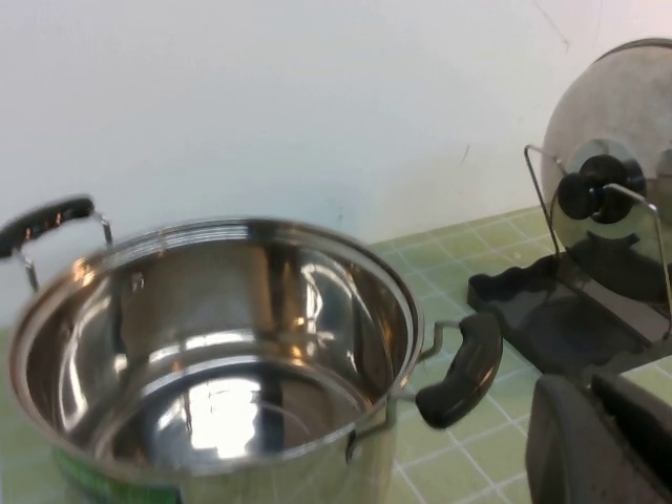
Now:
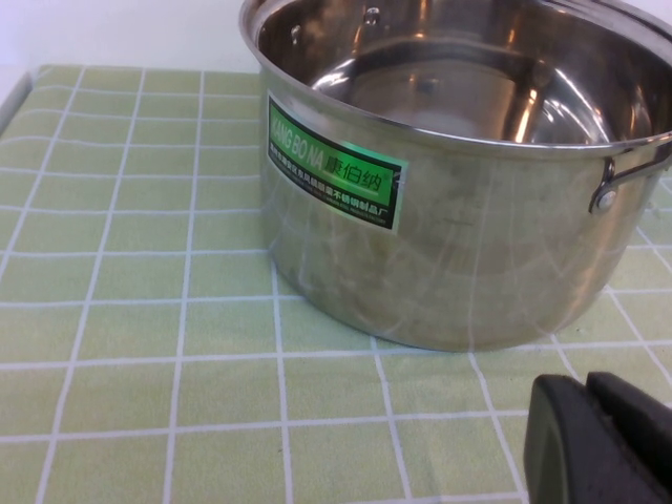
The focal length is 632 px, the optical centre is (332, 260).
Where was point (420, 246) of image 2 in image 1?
out of view
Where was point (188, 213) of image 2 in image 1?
out of view
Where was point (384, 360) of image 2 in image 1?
out of view
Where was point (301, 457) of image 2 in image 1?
out of view
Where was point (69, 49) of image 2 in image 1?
out of view
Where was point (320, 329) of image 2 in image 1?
out of view
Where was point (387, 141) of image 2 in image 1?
[161, 475]
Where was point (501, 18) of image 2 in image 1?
[251, 258]
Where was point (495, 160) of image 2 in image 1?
[254, 468]
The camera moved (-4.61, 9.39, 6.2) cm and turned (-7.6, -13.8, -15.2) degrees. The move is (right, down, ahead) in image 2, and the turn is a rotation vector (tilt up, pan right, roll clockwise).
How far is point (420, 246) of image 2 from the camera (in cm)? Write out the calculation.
Match in image 1: out of view, so can't triangulate
Depth by eye ~ 28.9 cm
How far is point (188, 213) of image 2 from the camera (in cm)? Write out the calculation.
Match in image 1: out of view, so can't triangulate
Depth by eye ~ 41.7 cm
